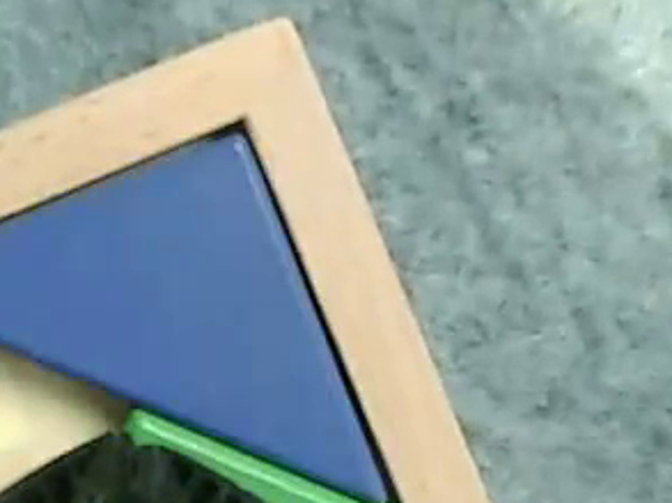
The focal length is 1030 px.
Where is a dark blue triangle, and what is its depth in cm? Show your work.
Pixel: (150, 283)
Edges: (127, 397), (236, 134)
Size in pixels = sqrt((236 - 127)**2 + (397 - 134)**2) = 285 px
Actual size ~ 3.4 cm
Distance from the camera = focal length * actual size / size in pixels = 1030 * 3.4 / 285 = 12.3 cm
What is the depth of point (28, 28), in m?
0.13
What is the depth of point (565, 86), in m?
0.13
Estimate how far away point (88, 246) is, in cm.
12.2
